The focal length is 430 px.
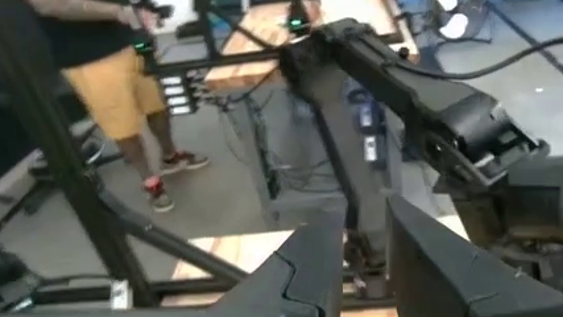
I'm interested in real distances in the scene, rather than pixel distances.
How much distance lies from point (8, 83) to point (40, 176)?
8.757 feet

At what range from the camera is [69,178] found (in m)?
0.56

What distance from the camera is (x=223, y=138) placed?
114.34 inches

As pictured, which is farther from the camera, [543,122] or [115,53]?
[543,122]

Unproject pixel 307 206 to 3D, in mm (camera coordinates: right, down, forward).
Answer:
(121, 209, 1884)

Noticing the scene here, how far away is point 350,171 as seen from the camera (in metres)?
0.55

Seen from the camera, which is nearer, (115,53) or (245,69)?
(245,69)

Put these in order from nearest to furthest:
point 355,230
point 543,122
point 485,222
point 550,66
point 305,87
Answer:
point 485,222, point 305,87, point 355,230, point 543,122, point 550,66

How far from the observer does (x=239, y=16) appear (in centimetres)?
231.2

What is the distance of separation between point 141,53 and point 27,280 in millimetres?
1099

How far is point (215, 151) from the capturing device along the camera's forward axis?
2789 mm

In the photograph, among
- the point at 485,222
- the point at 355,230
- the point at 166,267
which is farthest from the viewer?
the point at 166,267

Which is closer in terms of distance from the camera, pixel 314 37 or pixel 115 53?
pixel 314 37

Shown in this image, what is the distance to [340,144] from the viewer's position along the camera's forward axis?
0.55 metres

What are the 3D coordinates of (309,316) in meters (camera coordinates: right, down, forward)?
(0.003, 0.019, 0.051)

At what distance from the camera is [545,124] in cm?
238.7

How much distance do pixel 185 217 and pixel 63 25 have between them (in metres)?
1.04

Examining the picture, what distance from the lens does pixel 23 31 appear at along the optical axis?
19.03 inches

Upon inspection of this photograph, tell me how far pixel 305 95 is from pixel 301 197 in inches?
55.01

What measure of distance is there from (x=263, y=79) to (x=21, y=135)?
2187mm

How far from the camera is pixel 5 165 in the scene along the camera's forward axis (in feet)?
9.76

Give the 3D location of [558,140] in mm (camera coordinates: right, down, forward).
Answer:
(1557, -98, 2243)

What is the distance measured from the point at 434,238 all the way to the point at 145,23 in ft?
5.62
